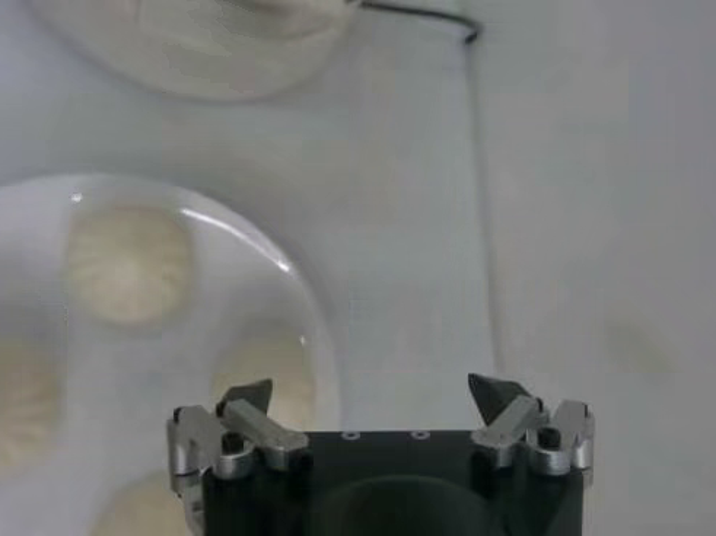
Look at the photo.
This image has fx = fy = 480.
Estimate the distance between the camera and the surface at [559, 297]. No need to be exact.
~45 centimetres

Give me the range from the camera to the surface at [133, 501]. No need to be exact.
~31 centimetres

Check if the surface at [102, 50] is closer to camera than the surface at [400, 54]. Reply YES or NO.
YES

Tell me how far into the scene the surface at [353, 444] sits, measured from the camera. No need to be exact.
~15 centimetres

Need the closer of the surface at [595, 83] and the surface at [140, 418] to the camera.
the surface at [140, 418]

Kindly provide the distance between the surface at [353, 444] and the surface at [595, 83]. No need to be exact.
~40 centimetres

